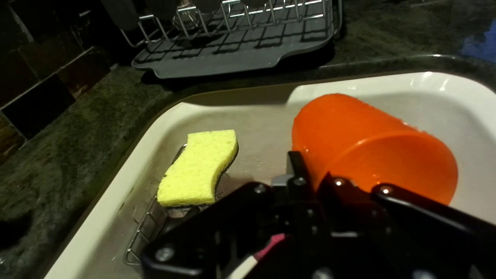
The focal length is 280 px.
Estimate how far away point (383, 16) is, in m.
0.478
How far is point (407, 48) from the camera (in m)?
0.373
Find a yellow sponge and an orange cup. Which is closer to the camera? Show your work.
Yellow sponge: at (201, 167), depth ≈ 34.3 cm
Orange cup: at (345, 128), depth ≈ 15.0 cm
Depths: 15.0 < 34.3
Closer to the camera: orange cup
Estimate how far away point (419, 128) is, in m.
0.380
